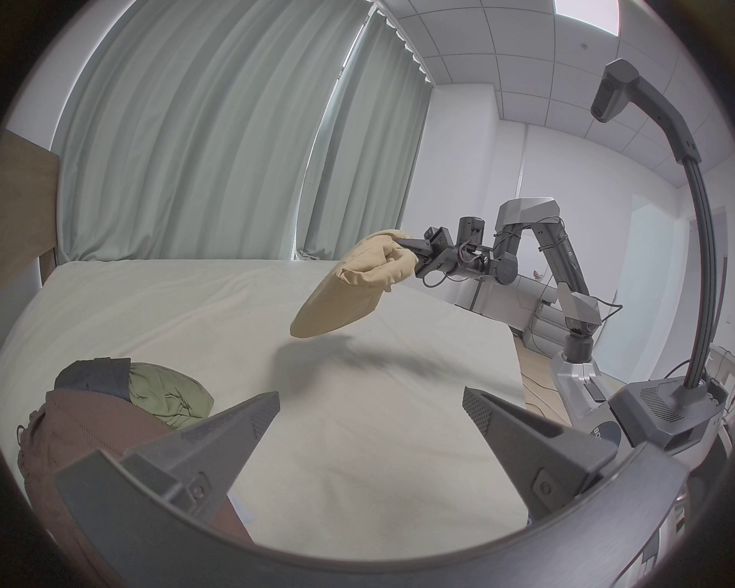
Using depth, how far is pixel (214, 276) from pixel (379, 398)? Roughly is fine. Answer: 3 ft.
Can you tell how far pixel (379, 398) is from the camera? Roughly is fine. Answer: 1 ft.
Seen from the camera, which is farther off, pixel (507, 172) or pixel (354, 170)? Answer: Pixel (507, 172).
